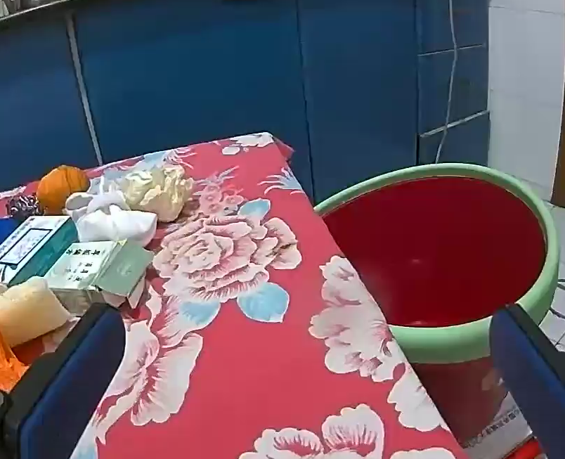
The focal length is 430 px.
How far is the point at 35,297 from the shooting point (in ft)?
0.77

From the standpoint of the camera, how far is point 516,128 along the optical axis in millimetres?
1298

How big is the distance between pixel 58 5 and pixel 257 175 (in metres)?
0.49

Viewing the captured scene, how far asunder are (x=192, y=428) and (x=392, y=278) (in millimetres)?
371

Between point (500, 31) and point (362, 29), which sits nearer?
point (362, 29)

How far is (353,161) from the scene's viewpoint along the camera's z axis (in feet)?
3.58

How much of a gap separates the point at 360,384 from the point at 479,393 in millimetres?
178

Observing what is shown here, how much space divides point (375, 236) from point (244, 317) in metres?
0.26

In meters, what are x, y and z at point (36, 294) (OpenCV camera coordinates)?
(-0.153, 0.043, 0.235)

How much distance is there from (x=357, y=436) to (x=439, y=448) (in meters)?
0.04

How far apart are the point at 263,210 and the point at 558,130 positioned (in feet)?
4.04

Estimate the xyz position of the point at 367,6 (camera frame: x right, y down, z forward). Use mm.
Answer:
(199, -529, 917)

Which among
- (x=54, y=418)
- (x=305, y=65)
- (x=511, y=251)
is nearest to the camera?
(x=54, y=418)

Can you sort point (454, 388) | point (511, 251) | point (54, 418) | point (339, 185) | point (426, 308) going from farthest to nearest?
point (339, 185) > point (426, 308) > point (511, 251) > point (454, 388) > point (54, 418)

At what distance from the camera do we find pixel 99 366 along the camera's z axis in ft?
0.31

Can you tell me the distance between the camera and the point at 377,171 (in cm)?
115.3

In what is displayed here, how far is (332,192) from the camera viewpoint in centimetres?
109.0

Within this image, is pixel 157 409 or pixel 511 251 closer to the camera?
pixel 157 409

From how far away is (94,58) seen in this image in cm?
66.4

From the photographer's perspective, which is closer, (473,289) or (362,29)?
(473,289)

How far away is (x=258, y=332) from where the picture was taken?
9.94 inches

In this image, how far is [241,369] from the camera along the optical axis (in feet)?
0.76

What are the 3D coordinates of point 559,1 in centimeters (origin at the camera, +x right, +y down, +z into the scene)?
(82.5, -66.5, 95.8)
